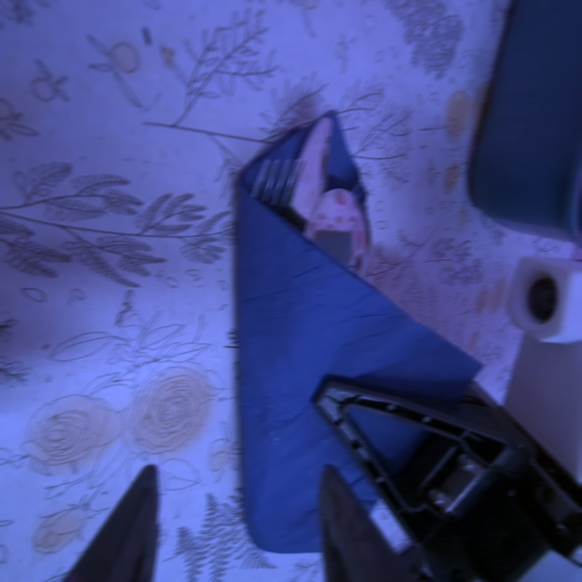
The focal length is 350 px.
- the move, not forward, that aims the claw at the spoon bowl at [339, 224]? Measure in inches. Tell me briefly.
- 1.8 inches right and 1.5 inches up.
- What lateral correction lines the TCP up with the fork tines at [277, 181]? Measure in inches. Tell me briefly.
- Estimate: 0.7 inches right.
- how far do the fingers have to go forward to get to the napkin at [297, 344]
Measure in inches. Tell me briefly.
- The napkin at [297, 344] is 2.7 inches ahead.
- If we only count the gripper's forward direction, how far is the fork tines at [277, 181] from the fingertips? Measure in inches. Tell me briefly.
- 3.5 inches or so.
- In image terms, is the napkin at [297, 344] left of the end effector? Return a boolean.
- false
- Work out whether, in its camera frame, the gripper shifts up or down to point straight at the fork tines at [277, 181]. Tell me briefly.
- Up, in its own frame.
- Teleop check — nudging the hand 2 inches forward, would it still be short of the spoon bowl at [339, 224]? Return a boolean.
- true
